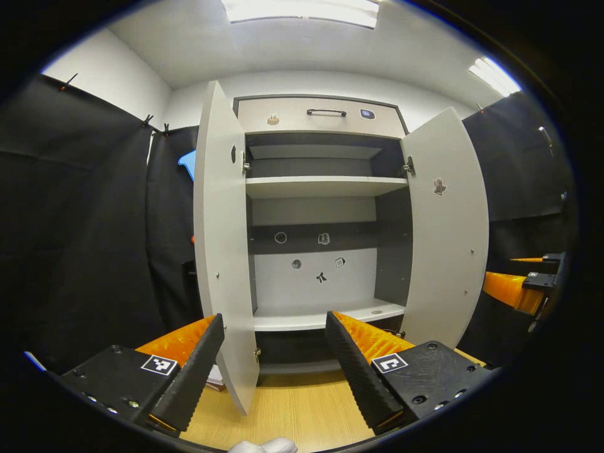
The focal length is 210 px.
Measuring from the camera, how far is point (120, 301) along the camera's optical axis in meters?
0.495

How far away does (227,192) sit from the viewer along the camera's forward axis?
0.313 m

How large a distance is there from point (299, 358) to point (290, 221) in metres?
0.541

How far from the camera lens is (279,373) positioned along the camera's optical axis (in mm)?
478

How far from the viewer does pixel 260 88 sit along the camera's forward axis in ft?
3.489

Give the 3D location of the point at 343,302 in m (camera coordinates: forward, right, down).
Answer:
(0.717, 0.168, 0.329)

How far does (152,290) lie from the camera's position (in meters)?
0.686

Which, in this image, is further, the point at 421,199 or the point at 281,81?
the point at 281,81

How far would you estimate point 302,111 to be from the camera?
0.464 m

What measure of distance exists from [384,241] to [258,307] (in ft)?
1.731

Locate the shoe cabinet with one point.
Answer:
(318, 189)

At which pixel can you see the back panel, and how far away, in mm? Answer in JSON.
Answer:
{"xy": [318, 251], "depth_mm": 712}

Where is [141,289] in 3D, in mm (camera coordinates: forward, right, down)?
(622, -681, 309)

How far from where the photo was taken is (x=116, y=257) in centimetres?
52.3

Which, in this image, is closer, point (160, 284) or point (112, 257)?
point (112, 257)

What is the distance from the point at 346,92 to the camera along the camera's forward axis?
113.7 centimetres

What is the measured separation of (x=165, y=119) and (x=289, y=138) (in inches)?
49.76

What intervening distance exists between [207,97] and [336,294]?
76.9 cm

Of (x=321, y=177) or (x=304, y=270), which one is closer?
(x=321, y=177)
